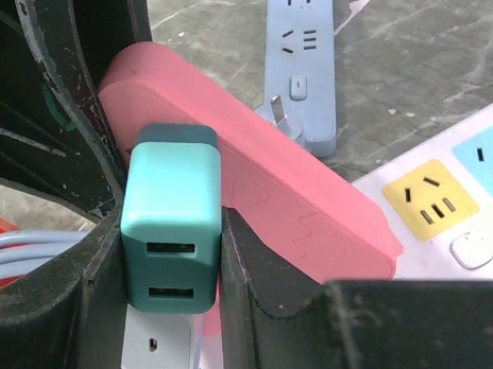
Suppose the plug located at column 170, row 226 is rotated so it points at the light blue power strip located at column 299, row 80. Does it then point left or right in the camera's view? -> Right.
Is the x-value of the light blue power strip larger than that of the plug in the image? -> Yes.
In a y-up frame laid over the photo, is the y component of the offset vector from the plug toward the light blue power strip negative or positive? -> Positive.
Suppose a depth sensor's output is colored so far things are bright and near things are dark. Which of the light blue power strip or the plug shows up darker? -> The plug.
